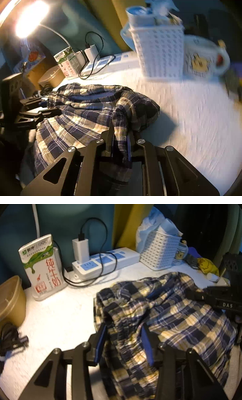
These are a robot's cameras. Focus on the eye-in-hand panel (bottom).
The depth gap between the white textured cover at (58,318) and the farther spot at (60,289) is 3.7cm.
The distance between the lens and the spot at (167,330) is 12.2cm.
The direct distance between the white textured cover at (58,318) and the spot at (116,317) works out to 11.1cm.
In this image, the depth of the spot at (101,374) is roughly 10.3cm.
The range from the camera to the spot at (102,255) is 24.4cm.
